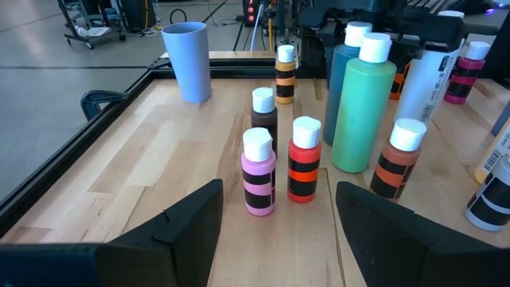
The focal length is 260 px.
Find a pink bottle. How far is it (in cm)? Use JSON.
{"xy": [470, 64], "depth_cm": 41.5}
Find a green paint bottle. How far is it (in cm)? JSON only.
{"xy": [370, 71], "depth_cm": 25.4}
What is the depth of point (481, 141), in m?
0.370
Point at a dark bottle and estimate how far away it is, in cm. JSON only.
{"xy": [264, 112], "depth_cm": 30.8}
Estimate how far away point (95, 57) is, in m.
3.094
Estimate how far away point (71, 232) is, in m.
0.279
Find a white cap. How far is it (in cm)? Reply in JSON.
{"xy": [307, 124], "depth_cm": 24.8}
